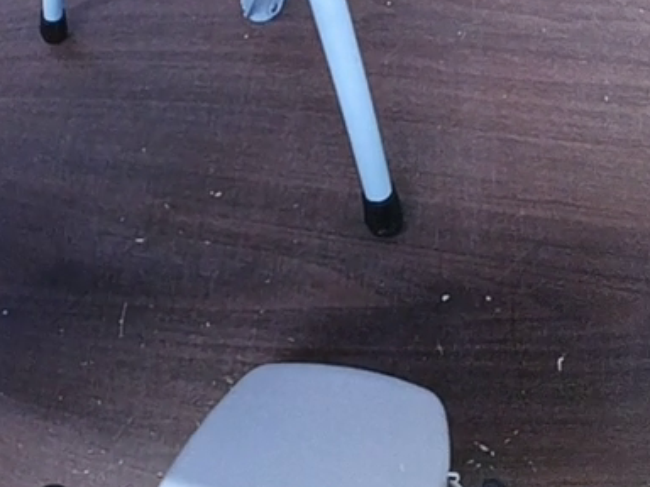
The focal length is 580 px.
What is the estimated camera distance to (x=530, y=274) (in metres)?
0.28

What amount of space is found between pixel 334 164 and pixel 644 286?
0.18m

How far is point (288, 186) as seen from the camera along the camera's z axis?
11.92 inches

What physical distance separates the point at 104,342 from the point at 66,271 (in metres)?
0.05

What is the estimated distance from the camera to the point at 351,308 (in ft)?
0.92

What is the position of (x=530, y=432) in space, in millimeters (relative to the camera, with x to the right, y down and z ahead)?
(99, 90, 254)

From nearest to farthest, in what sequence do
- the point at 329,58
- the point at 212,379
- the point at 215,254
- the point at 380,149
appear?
the point at 329,58 < the point at 380,149 < the point at 212,379 < the point at 215,254

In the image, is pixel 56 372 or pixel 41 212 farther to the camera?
pixel 41 212

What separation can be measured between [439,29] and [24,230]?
10.97 inches

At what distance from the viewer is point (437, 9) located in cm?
34.2

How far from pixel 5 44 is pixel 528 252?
1.227 feet

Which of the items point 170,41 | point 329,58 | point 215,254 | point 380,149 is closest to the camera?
point 329,58

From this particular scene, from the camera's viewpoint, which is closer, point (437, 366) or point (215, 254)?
point (437, 366)

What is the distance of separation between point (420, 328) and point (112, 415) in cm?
15.7

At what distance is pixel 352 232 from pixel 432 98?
0.306ft

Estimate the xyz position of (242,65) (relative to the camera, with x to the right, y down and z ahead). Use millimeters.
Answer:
(-49, -108, 332)

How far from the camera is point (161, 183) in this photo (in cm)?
30.7

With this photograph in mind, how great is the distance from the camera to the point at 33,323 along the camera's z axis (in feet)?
0.92

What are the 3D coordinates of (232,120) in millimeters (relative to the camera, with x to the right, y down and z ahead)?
(-52, -70, 319)

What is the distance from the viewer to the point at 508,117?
0.31 metres

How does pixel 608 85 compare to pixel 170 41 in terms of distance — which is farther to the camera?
pixel 170 41

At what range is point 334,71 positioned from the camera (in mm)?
218

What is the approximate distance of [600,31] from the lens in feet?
1.09
